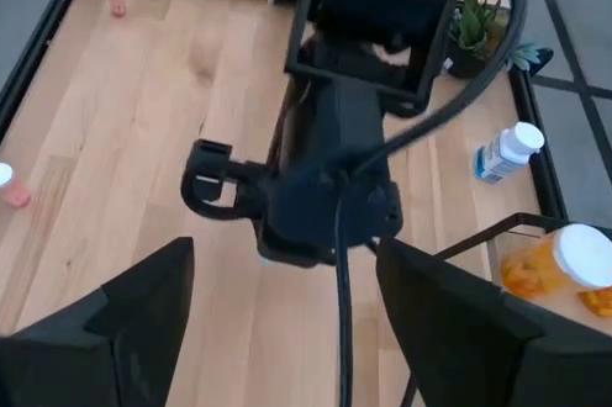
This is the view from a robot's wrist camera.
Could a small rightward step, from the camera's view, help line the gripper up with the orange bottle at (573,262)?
yes
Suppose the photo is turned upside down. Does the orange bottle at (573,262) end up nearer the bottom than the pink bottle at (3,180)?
no
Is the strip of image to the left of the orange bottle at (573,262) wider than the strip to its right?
yes
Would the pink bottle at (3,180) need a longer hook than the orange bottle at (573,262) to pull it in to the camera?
yes
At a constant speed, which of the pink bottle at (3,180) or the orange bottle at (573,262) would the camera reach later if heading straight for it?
the pink bottle
